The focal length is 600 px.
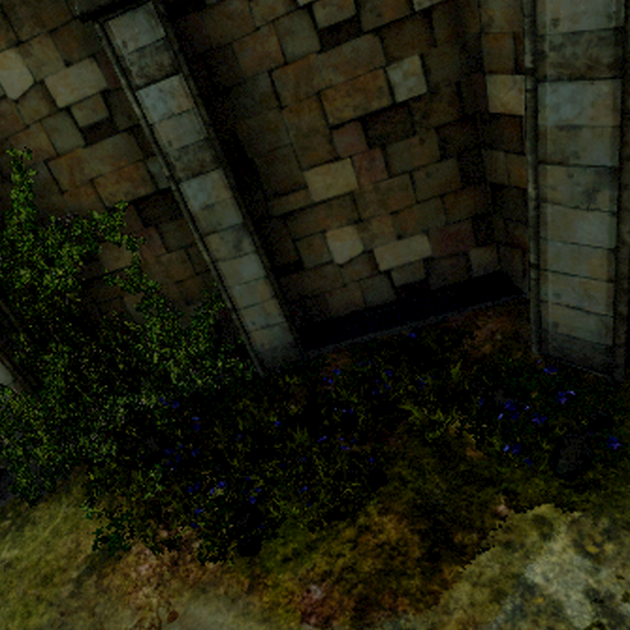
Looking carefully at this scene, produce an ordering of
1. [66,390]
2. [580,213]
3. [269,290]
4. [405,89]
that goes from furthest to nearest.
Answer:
[66,390] > [269,290] > [405,89] > [580,213]

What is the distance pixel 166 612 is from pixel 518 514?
12.2 feet

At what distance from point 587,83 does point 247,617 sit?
19.1 ft

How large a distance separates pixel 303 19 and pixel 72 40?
8.70ft

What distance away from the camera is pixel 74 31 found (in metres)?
6.55

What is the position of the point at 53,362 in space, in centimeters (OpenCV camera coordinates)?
(-361, 64, 781)

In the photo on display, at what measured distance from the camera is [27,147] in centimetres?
721

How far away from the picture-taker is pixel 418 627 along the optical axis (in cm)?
551

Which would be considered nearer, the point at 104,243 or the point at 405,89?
the point at 405,89

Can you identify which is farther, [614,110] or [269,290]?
[269,290]

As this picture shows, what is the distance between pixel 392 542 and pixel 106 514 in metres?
3.46

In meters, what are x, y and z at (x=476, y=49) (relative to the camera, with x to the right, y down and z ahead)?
(1.69, -2.90, 6.88)

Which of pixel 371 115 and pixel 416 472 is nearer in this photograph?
pixel 416 472

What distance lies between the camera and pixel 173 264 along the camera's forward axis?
323 inches

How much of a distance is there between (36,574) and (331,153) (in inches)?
251

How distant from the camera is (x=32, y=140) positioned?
23.5ft

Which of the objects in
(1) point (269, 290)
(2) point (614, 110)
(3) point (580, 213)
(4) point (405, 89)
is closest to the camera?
(2) point (614, 110)

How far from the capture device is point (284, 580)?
617cm

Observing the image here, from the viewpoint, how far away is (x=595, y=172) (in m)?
5.90

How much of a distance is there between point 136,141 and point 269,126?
1.67m

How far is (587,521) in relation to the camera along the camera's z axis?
5.87m

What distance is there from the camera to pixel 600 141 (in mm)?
5723

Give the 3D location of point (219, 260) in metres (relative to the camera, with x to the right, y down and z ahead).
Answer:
(-1.29, -0.70, 7.66)
